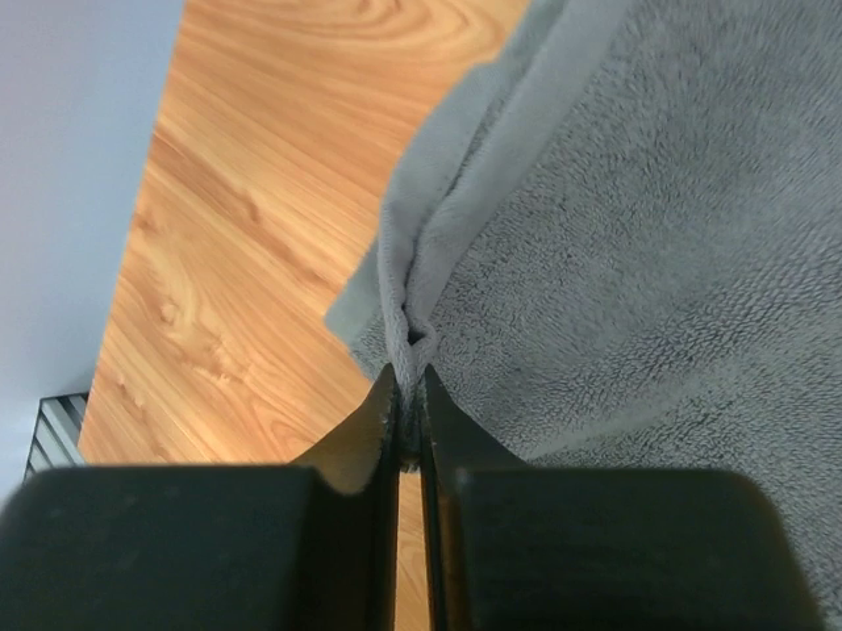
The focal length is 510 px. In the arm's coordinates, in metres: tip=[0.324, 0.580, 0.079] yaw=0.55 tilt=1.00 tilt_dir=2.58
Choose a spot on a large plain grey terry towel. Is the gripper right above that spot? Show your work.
Large plain grey terry towel: at (607, 250)
Where the gripper would land: (474, 370)
Offset right in the picture ≈ 0.044 m
Offset up in the picture ≈ 0.040 m
Picture right, in the arm's axes = (cos(yaw), sin(yaw)) = (cos(0.55), sin(0.55)) = (0.853, 0.523)
Picture up, in the arm's axes = (-sin(yaw), cos(yaw)) = (-0.523, 0.853)
Move = offset right · picture right + offset up · picture up = 0.044 · (0.853, 0.523) + 0.040 · (-0.523, 0.853) = (0.017, 0.057) m
Target = tip + move = (0.324, 0.580) + (0.017, 0.057) = (0.341, 0.637) m
Distance to move = √(0.017² + 0.057²) = 0.059 m
Lined up (within 0.02 m)? 0.059 ≥ 0.02, so no
